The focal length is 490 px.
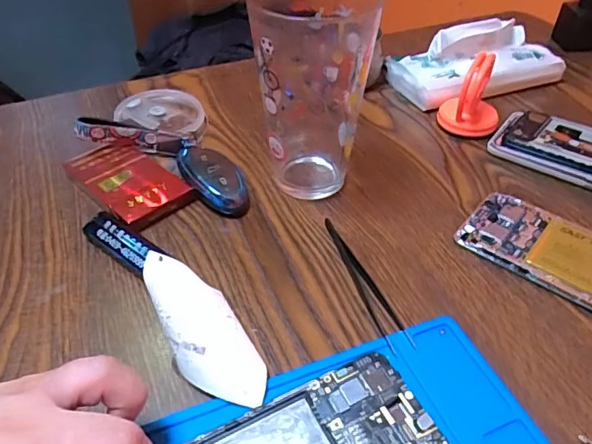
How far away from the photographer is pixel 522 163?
41.9 centimetres

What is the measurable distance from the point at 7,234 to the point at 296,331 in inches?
8.81

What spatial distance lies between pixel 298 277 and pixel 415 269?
0.261 feet

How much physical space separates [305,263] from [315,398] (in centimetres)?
10.2

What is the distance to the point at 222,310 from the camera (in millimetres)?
272

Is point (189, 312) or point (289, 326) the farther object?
point (289, 326)

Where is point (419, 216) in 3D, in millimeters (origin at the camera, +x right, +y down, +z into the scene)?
(94, -4, 375)

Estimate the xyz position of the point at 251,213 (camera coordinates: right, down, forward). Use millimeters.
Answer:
(-34, -6, 373)

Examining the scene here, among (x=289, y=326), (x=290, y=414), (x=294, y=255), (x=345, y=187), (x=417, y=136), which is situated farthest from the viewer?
(x=417, y=136)

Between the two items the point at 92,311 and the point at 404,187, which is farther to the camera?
the point at 404,187

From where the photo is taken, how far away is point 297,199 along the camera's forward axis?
1.276ft

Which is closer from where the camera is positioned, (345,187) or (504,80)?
(345,187)

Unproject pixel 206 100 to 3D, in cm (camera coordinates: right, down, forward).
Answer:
(-9.0, -12.2, 49.3)

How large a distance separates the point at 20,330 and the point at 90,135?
0.176 m

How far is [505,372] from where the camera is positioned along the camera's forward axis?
27.9cm

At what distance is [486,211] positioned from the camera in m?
0.366

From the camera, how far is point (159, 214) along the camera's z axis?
36.6 centimetres

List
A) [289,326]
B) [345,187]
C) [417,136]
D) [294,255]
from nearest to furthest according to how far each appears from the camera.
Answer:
[289,326] < [294,255] < [345,187] < [417,136]

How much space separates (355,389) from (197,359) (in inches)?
3.35

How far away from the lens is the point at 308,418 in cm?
24.9

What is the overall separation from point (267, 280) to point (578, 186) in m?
0.265

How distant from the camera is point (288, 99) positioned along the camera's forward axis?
1.262 feet

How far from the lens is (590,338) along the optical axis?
29.2cm
